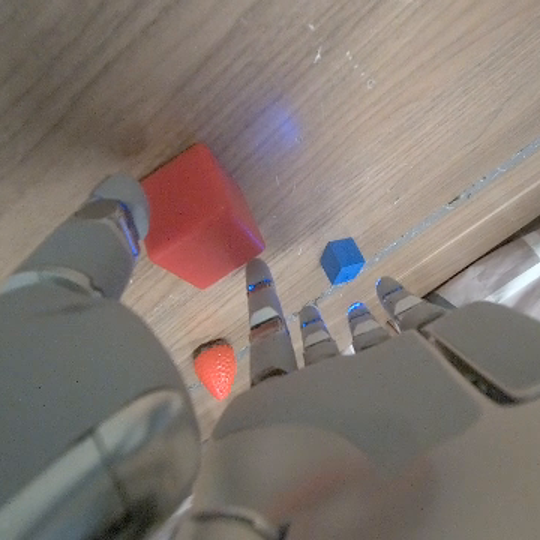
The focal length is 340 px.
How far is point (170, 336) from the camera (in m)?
0.28
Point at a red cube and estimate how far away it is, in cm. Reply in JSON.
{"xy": [198, 218], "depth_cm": 14.0}
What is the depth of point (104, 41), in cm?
11.1
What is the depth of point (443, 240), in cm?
40.1
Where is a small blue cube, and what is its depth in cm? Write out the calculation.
Location: (344, 261)
Edge pixels: (332, 240), (351, 279)
Size in the image = sqrt((351 - 332)**2 + (279 - 240)**2) = 43 px
Physical size ~ 3.4 cm
Distance = focal length * physical size / size in the image = 340 * 3.4 / 43 = 26.9 cm
